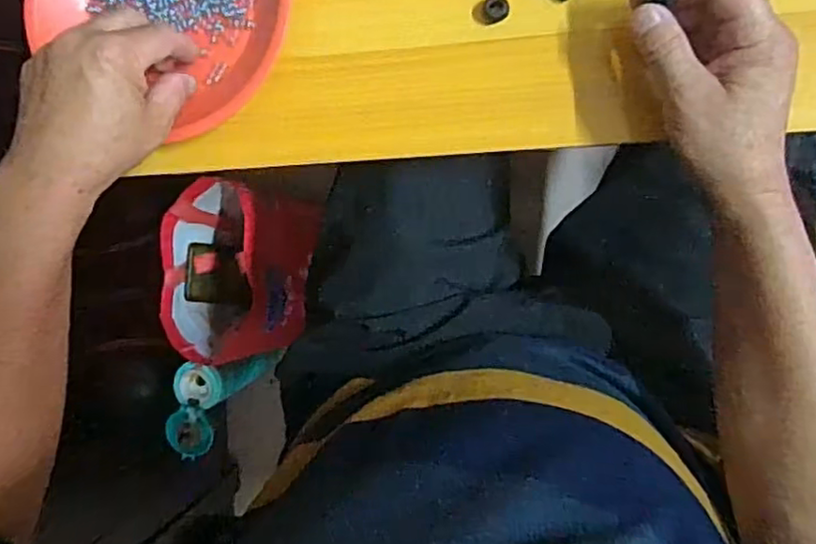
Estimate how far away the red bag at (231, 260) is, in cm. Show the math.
Opposite edges: (218, 177), (218, 367)
Actual size ~ 24.4 cm
Apparent size = 367 - 177 = 190 px
Focal length ~ 640 px
Depth = focal length * actual size / apparent size = 640 * 24.4 / 190 = 82.2 cm
